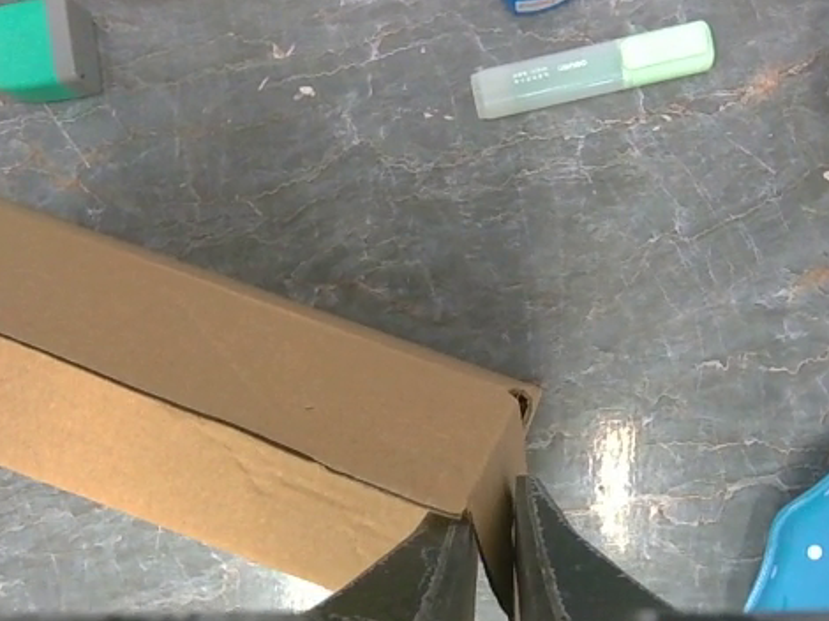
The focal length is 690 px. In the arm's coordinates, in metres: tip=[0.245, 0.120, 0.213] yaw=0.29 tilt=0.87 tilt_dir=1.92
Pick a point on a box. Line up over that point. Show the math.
Box: at (290, 436)
Going straight down, the gripper lands at: (527, 435)
Error right in the picture ≈ -0.046 m
Error up in the picture ≈ 0.011 m
Picture right, in the arm's axes = (cos(yaw), sin(yaw)) = (cos(0.29), sin(0.29)) = (0.958, 0.286)
Picture up, in the arm's axes = (-sin(yaw), cos(yaw)) = (-0.286, 0.958)
Move = error right × picture right + error up × picture up = -0.046 × (0.958, 0.286) + 0.011 × (-0.286, 0.958) = (-0.047, -0.003) m
Target = tip + move = (0.245, 0.120) + (-0.047, -0.003) = (0.198, 0.117) m
Distance to move = √((-0.047)² + (-0.003)²) = 0.047 m
Already lined up (within 0.02 m)? 0.047 ≥ 0.02, so no
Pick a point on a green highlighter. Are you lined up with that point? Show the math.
Green highlighter: at (674, 52)
Going straight down, the gripper lands at: (527, 435)
Error right in the picture ≈ 0.071 m
Error up in the picture ≈ 0.182 m
Picture right, in the arm's axes = (cos(yaw), sin(yaw)) = (cos(0.29), sin(0.29)) = (0.958, 0.286)
Picture up, in the arm's axes = (-sin(yaw), cos(yaw)) = (-0.286, 0.958)
Move = error right × picture right + error up × picture up = 0.071 × (0.958, 0.286) + 0.182 × (-0.286, 0.958) = (0.016, 0.195) m
Target = tip + move = (0.245, 0.120) + (0.016, 0.195) = (0.261, 0.315) m
Distance to move = √(0.016² + 0.195²) = 0.196 m
Lined up (within 0.02 m)? 0.196 ≥ 0.02, so no
